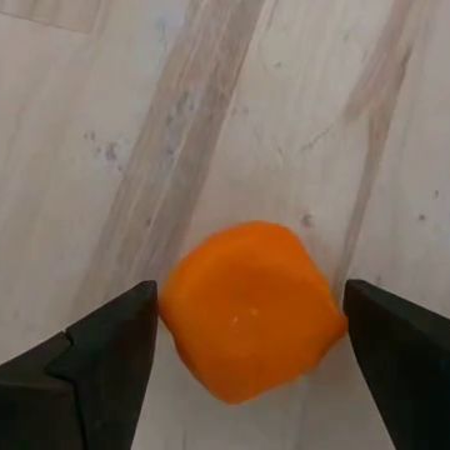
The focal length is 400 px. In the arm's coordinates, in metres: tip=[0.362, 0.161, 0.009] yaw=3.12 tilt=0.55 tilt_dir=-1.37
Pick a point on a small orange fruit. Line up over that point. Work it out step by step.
Small orange fruit: pixel (246, 305)
Going straight down, the gripper lands at: (249, 295)
Offset right in the picture ≈ 0.001 m
Offset up in the picture ≈ -0.002 m
Picture right, in the arm's axes = (cos(yaw), sin(yaw)) = (cos(3.12), sin(3.12)) = (-1.000, 0.022)
Picture up, in the arm's axes = (-sin(yaw), cos(yaw)) = (-0.022, -1.000)
Move = offset right × picture right + offset up × picture up = 0.001 × (-1.000, 0.022) + (-0.002) × (-0.022, -1.000) = (-0.001, 0.002) m
New position = tip + move = (0.362, 0.161) + (-0.001, 0.002) = (0.361, 0.163) m
Distance to move = √((-0.001)² + 0.002²) = 0.002 m
Lined up to begin with (within 0.02 m)? 0.002 < 0.02, so yes
